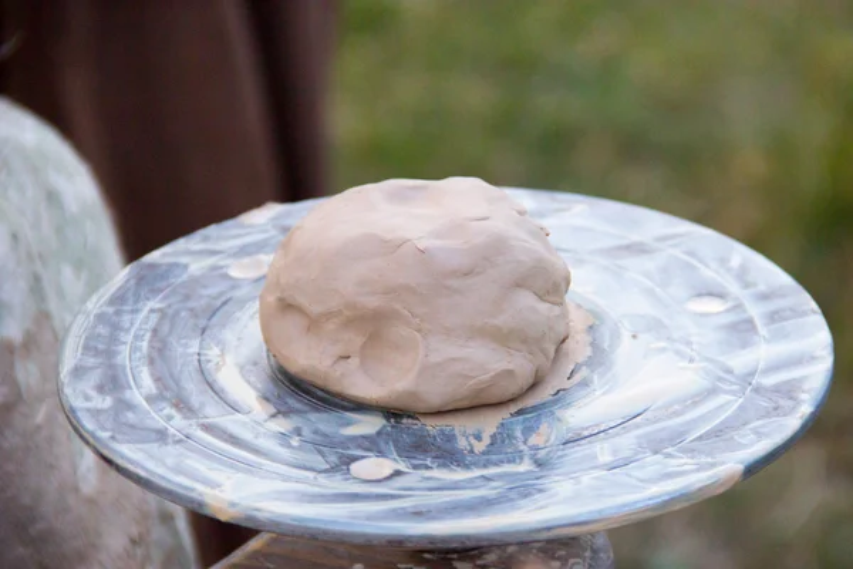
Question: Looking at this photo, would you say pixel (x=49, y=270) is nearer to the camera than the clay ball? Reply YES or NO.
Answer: NO

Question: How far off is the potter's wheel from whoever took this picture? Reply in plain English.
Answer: Approximately 61.6 cm.

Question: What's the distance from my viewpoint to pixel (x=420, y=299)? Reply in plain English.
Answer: It's 67.4 cm away.

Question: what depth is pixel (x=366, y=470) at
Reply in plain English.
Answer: Around 62.4 cm.

